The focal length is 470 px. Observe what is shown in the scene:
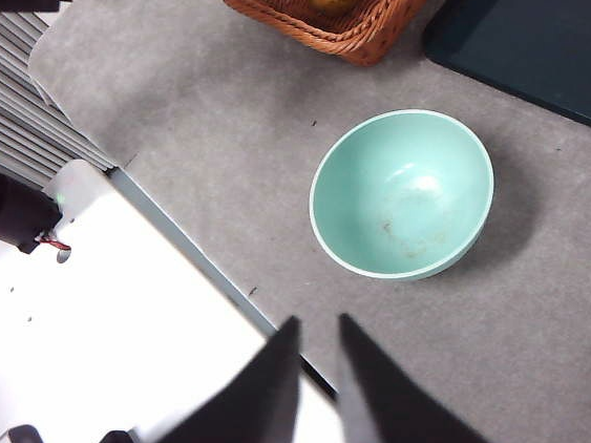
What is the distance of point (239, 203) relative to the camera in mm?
426

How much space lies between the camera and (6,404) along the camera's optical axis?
452 millimetres

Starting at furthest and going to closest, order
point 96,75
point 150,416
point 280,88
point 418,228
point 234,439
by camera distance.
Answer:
point 96,75 → point 280,88 → point 150,416 → point 418,228 → point 234,439

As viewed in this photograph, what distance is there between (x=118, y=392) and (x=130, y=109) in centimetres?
30.6

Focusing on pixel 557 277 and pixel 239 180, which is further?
pixel 239 180

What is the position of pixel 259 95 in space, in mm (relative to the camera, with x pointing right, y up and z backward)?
(-35, 125, -467)

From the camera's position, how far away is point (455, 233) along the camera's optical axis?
328mm

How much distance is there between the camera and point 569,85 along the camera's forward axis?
330mm

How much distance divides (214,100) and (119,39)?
0.692ft

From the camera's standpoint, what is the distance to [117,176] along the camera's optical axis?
51.3cm

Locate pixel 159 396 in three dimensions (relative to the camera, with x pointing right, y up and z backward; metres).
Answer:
(-0.108, -0.139, -0.385)

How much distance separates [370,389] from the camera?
3.28 inches

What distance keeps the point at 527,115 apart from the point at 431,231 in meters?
0.11

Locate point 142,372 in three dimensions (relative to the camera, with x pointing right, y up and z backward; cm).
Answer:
(-12.6, -12.5, -40.0)

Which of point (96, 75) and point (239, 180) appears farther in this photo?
point (96, 75)

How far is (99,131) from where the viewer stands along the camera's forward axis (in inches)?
21.82

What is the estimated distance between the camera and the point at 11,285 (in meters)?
0.51

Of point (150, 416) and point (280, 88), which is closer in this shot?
point (150, 416)

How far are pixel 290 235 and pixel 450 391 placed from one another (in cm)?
16.9

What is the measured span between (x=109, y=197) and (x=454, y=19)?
37.2cm

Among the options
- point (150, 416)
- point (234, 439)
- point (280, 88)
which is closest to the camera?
point (234, 439)

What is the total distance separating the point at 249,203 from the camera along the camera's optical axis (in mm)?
421

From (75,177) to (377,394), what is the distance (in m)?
0.53
